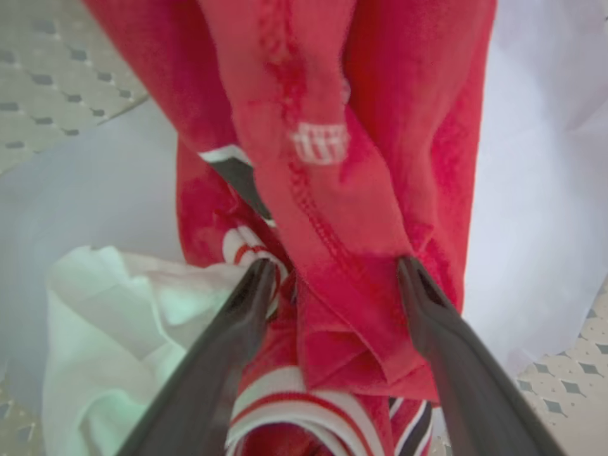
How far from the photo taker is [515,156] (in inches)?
5.40

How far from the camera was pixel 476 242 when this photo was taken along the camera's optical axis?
14.4 centimetres

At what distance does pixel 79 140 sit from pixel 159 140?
0.097 ft

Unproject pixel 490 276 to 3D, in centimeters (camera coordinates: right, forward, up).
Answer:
(9.3, 14.6, -2.4)

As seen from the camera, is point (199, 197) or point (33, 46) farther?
point (199, 197)

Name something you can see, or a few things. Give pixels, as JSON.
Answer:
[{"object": "clothing", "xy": [316, 127]}]

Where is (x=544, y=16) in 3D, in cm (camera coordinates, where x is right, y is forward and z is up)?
(9.3, 11.2, 8.3)

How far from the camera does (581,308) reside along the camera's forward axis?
0.14 meters

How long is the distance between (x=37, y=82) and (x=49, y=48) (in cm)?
1.4

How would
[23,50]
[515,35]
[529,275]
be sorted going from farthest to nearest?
[529,275] → [515,35] → [23,50]

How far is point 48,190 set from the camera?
12.9 centimetres

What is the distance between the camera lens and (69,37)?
10.0 centimetres

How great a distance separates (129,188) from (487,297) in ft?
0.57

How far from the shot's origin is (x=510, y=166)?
0.454 ft

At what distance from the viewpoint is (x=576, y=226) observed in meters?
0.14

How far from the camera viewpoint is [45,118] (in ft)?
0.39

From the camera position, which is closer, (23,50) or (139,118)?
(23,50)

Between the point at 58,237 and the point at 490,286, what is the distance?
0.20 m
